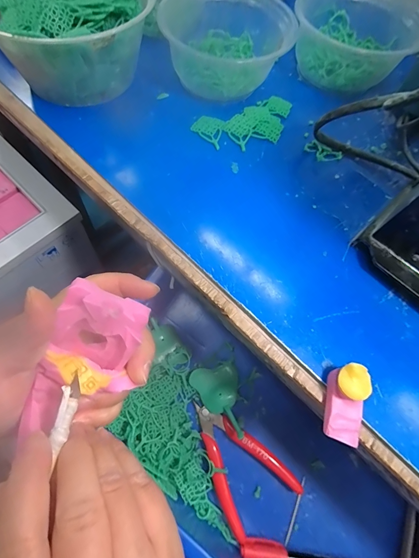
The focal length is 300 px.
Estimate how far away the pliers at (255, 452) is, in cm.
29.7
